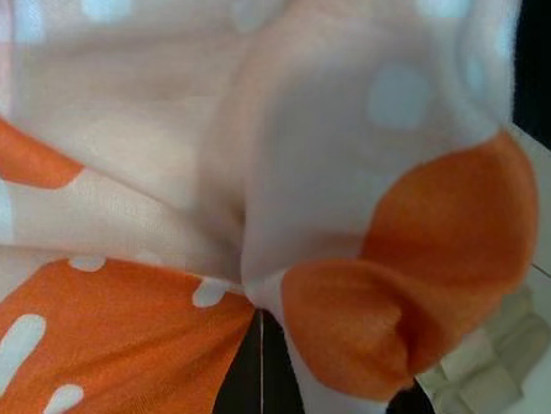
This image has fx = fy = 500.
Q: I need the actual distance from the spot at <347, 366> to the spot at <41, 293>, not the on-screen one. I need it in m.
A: 0.071 meters
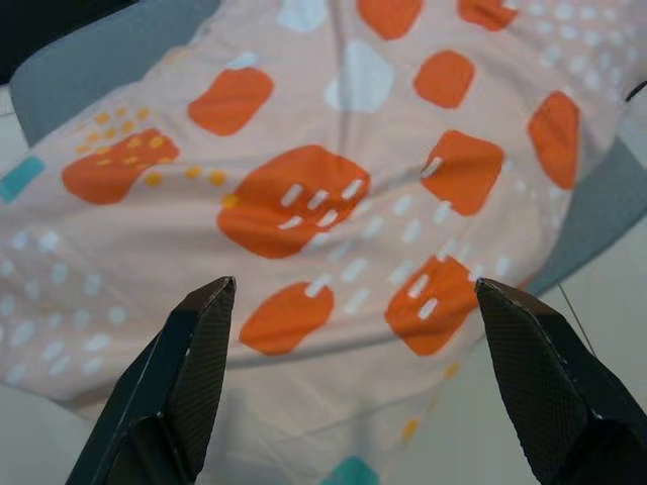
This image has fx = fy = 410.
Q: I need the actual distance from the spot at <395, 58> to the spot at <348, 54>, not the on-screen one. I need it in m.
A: 0.035 meters
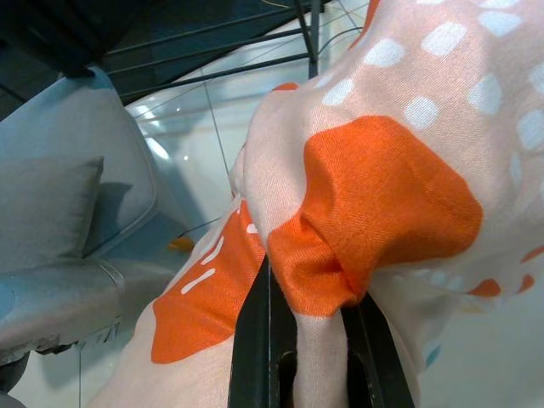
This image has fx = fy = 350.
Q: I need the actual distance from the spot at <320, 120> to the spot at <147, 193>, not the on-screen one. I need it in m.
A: 0.650 meters
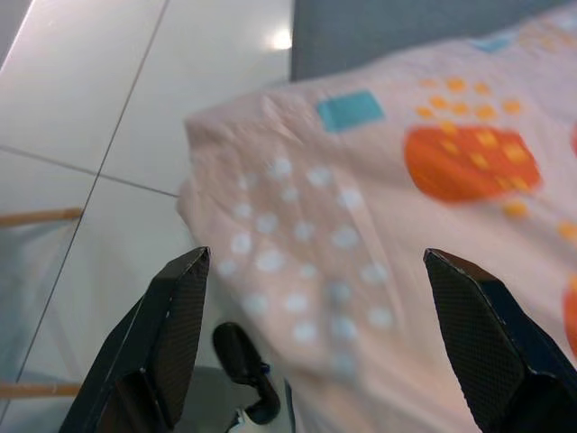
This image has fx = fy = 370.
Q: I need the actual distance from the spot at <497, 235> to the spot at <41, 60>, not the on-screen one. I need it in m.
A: 1.061 meters
